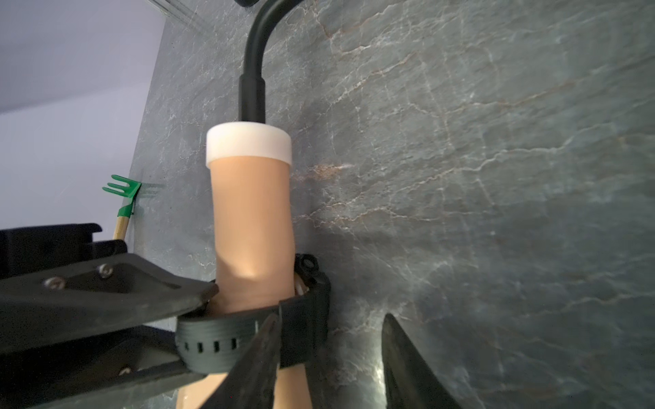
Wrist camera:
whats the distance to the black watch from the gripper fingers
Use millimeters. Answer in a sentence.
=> From the fingertips, the distance to the black watch comes to 49 mm.
